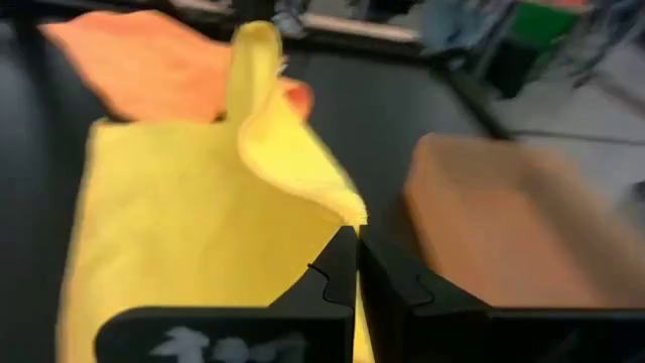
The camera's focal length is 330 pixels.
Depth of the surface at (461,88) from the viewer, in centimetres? 58.8 centimeters
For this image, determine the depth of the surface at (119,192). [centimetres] 28.2 centimeters
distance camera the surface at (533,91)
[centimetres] 279.4 centimeters
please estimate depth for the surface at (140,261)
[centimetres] 24.3 centimeters
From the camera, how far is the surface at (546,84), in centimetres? 299.4 centimeters
